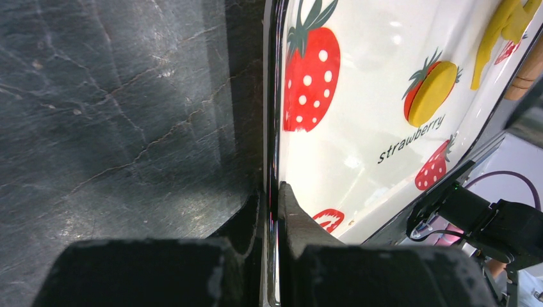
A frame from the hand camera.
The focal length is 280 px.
The axial distance from the jaws to the yellow dough at x=438, y=83 is 0.096 metres.
Seen from the wrist camera, the yellow dough at x=438, y=83 is offset from the fingertips by 0.128 metres right.
